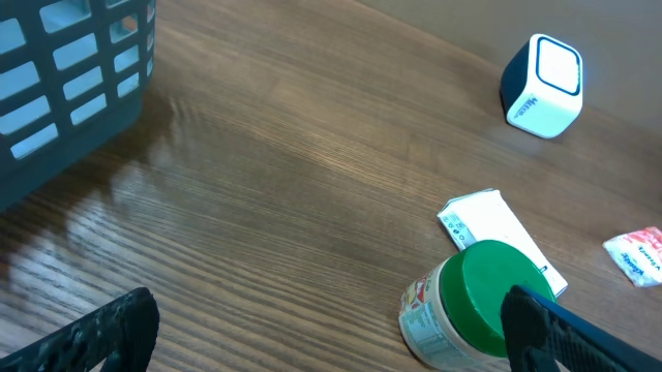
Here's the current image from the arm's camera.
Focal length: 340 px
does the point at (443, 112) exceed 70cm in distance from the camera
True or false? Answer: False.
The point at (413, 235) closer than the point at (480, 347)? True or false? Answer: False.
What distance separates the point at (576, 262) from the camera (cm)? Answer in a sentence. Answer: The depth is 35.4cm.
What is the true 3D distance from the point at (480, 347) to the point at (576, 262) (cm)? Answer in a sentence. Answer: I get 24.4cm.
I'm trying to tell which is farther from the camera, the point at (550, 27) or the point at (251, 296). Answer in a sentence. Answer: The point at (550, 27) is deeper.
